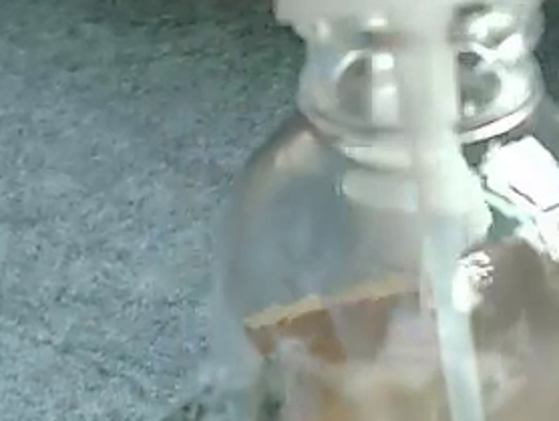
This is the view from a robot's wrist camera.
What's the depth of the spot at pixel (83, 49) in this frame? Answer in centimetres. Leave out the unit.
44.5

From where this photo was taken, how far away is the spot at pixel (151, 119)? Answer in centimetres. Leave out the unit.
39.5

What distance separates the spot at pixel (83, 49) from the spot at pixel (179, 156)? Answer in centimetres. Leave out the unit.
10.4

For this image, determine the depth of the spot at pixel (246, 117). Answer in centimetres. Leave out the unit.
38.4

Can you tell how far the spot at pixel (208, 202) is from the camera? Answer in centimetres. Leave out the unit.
35.1

